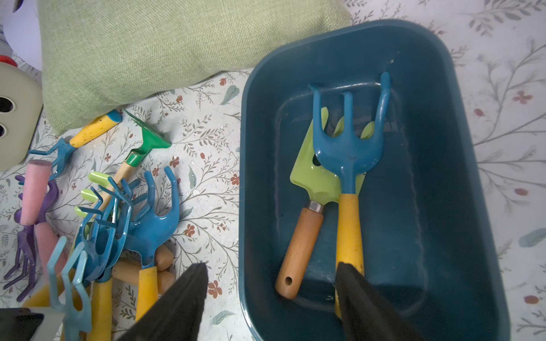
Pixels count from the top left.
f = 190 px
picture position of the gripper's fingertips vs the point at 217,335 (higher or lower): higher
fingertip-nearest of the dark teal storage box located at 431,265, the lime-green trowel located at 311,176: the lime-green trowel
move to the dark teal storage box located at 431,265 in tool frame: right: 5.3 inches / down: 2.1 inches / forward: 1.9 inches
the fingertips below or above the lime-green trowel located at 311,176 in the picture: below
